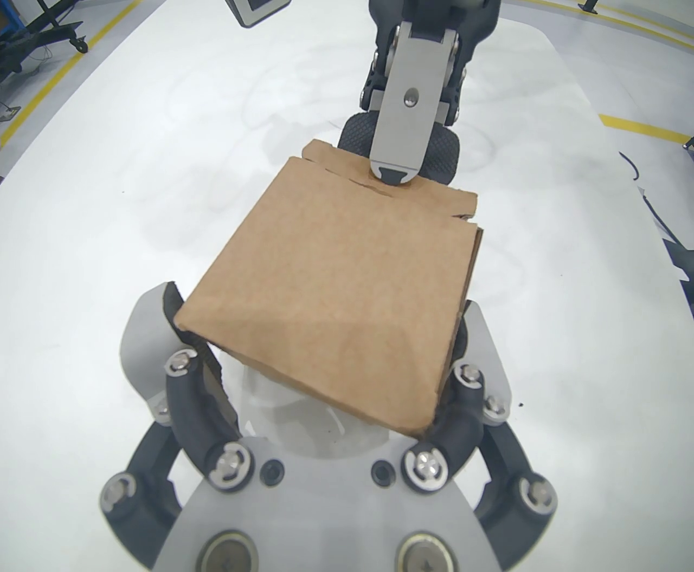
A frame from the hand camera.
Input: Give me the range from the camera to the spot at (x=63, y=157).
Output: The spot at (x=63, y=157) sits about 21.4 cm away.
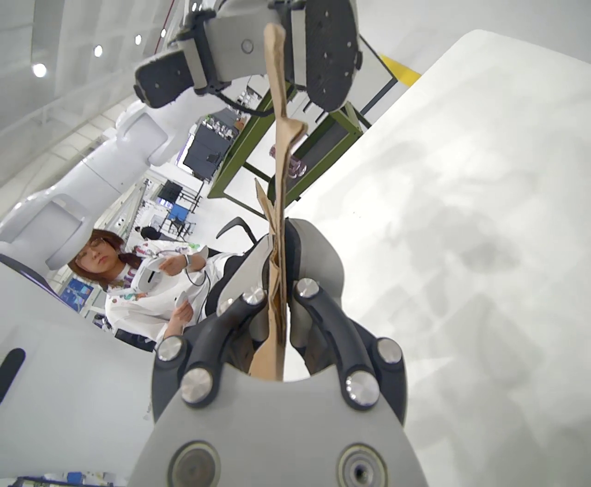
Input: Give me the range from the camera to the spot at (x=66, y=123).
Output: The spot at (x=66, y=123) sits about 374.3 cm away.
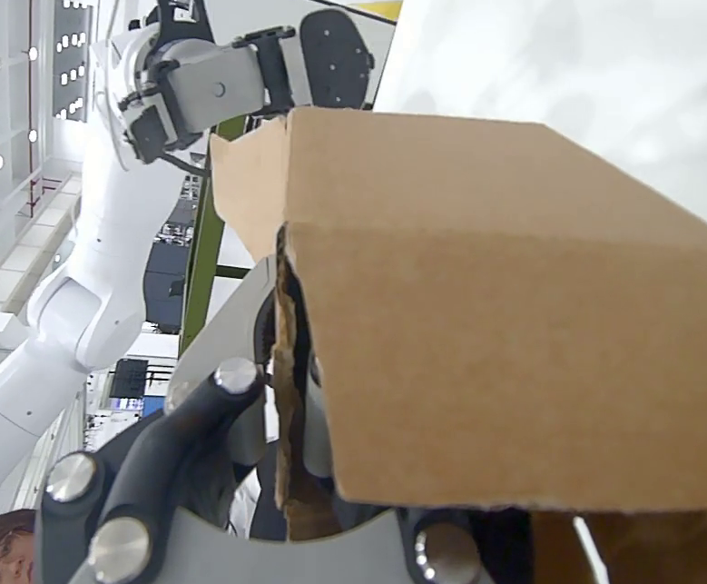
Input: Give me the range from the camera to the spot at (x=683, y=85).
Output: The spot at (x=683, y=85) sits about 22.2 cm away.
